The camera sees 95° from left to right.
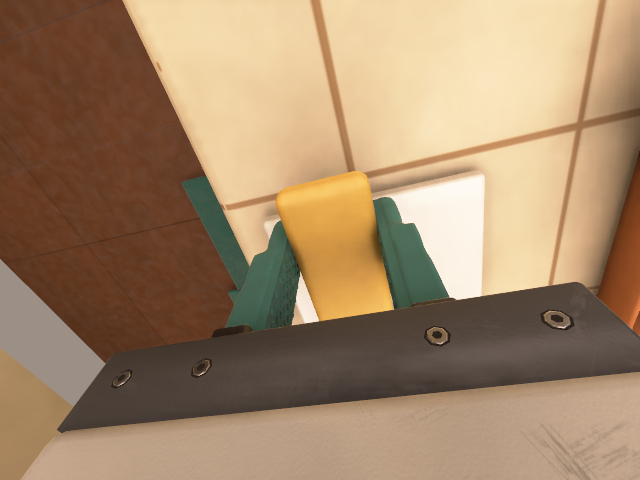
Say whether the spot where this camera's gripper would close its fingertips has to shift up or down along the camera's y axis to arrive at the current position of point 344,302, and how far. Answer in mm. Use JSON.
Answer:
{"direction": "down", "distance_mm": 39}

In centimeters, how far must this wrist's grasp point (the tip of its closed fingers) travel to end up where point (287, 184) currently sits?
4.6

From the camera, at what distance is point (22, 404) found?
70.88 inches

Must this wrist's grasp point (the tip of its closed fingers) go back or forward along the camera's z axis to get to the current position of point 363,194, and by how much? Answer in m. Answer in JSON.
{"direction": "back", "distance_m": 0.037}

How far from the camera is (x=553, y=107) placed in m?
0.150

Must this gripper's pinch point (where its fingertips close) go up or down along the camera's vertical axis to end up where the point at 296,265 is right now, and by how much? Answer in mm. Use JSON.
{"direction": "down", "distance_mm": 19}

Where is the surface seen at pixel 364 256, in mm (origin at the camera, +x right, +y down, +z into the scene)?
(20, 7, 130)

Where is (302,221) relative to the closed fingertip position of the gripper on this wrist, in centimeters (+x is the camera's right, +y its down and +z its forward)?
(-1.6, 0.0, -3.0)

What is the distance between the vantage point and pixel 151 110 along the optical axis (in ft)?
3.315

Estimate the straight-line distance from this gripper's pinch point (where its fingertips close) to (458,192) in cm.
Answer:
7.2

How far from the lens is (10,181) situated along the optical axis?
1175mm

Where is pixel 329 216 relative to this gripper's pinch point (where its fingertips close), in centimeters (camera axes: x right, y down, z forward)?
(-0.4, -0.2, -3.2)

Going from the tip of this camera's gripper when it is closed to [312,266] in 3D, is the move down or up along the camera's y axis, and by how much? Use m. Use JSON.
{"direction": "down", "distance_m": 0.020}

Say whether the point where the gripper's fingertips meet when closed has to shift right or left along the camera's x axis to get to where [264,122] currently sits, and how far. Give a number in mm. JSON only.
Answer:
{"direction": "left", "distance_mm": 38}

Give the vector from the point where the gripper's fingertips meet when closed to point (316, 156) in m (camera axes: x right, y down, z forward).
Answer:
(-0.010, -0.040, 0.016)

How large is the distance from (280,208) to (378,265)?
51 millimetres

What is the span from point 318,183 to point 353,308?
6.6 centimetres

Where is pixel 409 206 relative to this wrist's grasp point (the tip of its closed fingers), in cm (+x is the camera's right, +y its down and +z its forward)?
(4.3, -1.2, 1.6)

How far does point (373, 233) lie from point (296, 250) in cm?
3.5

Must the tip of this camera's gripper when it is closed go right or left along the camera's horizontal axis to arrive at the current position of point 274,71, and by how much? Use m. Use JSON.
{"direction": "left", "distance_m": 0.031}
